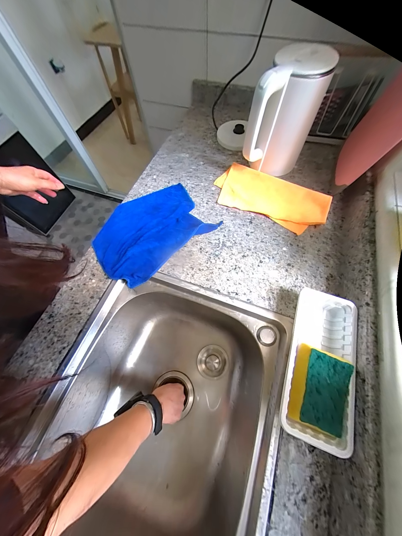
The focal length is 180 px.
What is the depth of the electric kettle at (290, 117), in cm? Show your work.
Opposite edges: (315, 42), (259, 171)
Actual size ≈ 33.5 cm
Size in pixels = √((315 − 259)² + (171 − 42)²) = 141 px
Distance from the camera = focal length × actual size / size in pixels = 180 × 33.5 / 141 = 42.8 cm
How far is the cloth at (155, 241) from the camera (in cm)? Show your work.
Opposite edges: (101, 266), (192, 199)
Actual size ≈ 28.6 cm
Size in pixels = √((192 − 101)² + (266 − 199)²) = 113 px
Distance from the camera = focal length × actual size / size in pixels = 180 × 28.6 / 113 = 45.6 cm
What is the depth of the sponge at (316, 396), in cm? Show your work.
Opposite edges: (326, 352), (312, 429)
Actual size ≈ 12.1 cm
Size in pixels = √((326 − 312)² + (429 − 352)²) = 78 px
Distance from the camera = focal length × actual size / size in pixels = 180 × 12.1 / 78 = 27.9 cm
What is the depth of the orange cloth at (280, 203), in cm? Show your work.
Opposite edges: (213, 181), (326, 221)
Actual size ≈ 31.5 cm
Size in pixels = √((326 − 213)² + (221 − 181)²) = 120 px
Distance from the camera = focal length × actual size / size in pixels = 180 × 31.5 / 120 = 47.2 cm
